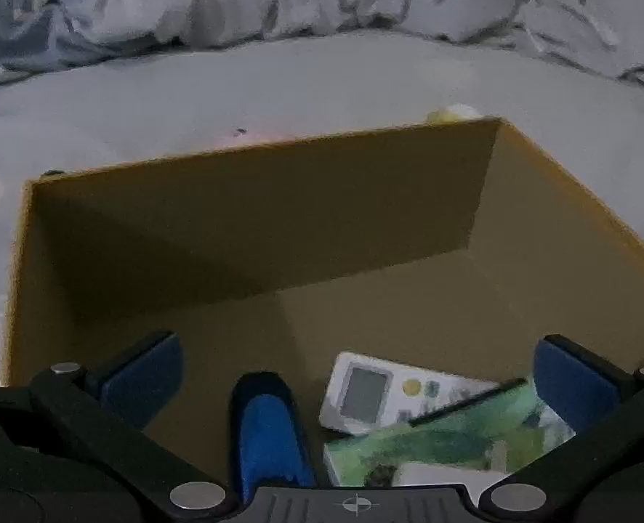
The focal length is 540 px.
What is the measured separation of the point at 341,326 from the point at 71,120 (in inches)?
16.44

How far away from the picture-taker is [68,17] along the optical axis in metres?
0.691

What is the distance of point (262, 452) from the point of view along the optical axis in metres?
0.241

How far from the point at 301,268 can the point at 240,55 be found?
487mm

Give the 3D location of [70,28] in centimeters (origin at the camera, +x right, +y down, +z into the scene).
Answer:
(-37.2, -32.6, 68.0)

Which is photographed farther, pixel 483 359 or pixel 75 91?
pixel 75 91

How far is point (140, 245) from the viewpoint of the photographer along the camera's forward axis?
298mm

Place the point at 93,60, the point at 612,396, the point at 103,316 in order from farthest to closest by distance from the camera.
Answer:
1. the point at 93,60
2. the point at 103,316
3. the point at 612,396

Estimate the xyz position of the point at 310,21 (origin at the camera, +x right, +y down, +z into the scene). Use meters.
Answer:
(-0.021, -0.374, 0.799)

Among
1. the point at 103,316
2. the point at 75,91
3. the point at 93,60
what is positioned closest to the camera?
the point at 103,316

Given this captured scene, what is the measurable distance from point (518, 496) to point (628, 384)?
4.6cm

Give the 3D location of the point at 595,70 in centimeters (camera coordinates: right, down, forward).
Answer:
(45.6, -31.4, 79.0)

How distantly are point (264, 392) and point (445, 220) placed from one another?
0.183 metres

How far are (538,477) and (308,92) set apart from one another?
2.021 ft

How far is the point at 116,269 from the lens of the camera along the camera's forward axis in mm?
304

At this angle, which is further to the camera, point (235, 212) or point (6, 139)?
point (6, 139)

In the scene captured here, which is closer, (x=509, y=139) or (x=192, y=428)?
(x=192, y=428)

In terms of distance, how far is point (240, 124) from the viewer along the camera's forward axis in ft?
1.831

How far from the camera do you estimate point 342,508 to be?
6.3 centimetres

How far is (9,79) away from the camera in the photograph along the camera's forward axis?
646 mm

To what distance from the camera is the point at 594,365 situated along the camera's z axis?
4.22 inches

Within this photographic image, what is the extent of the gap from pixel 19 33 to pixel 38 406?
77.6cm

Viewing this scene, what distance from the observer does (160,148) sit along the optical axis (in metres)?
0.515
